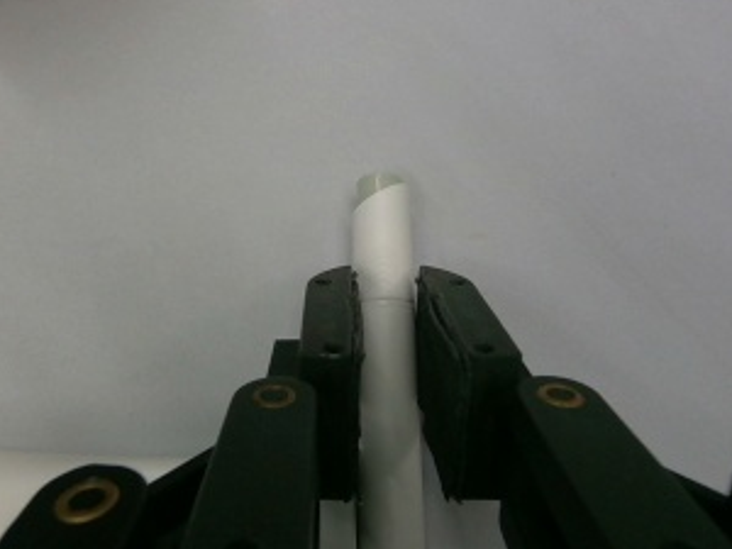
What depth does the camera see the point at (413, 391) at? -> 3.5 inches.
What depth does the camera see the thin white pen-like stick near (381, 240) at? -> 3.7 inches.
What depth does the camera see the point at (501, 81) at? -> 5.3 inches.
